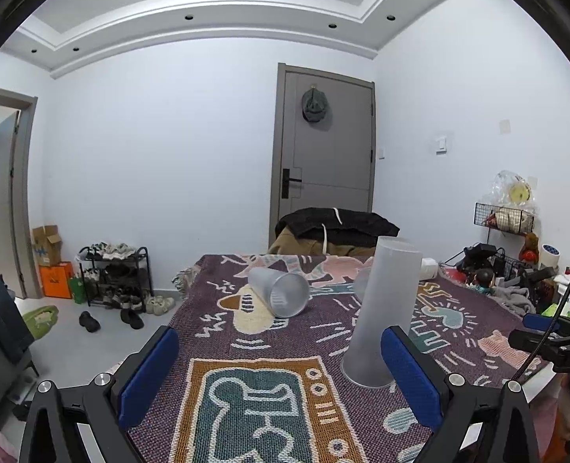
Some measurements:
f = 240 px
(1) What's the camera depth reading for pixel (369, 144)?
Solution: approx. 1.93 meters
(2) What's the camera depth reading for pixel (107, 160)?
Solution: approx. 1.58 meters
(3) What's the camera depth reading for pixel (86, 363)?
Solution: approx. 0.92 meters
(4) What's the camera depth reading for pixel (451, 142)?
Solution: approx. 1.06 meters
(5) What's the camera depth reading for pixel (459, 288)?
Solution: approx. 0.58 meters
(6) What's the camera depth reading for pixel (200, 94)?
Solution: approx. 1.64 meters
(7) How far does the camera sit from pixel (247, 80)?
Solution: approx. 1.68 meters
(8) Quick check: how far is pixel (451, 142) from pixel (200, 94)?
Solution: approx. 1.79 meters
